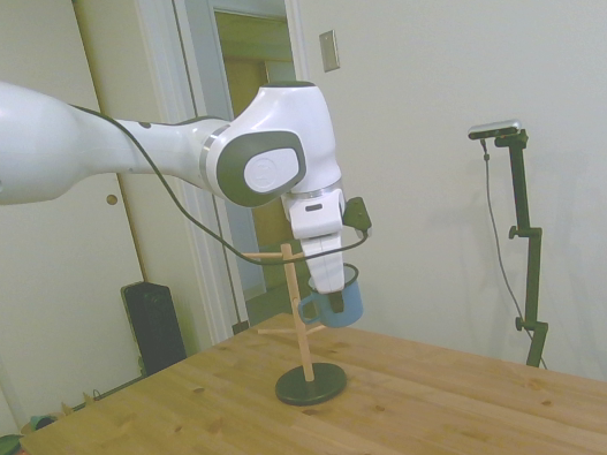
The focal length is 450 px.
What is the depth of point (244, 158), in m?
0.495
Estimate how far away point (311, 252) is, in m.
0.569
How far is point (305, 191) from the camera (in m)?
0.581
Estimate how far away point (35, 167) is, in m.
0.384
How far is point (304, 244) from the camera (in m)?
0.571
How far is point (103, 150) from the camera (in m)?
0.503
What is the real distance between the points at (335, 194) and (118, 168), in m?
0.261
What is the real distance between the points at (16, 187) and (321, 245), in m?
0.311
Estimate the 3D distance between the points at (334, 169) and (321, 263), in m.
0.125
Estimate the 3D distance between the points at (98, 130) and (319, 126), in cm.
24.4
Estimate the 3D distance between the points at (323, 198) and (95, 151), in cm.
26.2
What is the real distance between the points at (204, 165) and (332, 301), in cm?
28.9
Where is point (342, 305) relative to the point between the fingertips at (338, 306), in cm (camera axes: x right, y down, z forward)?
0.8, -0.3, -1.1
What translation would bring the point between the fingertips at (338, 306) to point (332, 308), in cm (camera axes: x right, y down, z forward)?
-0.9, 0.1, -1.1
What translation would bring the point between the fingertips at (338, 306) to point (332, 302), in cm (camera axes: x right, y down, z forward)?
-0.8, -0.9, -1.9
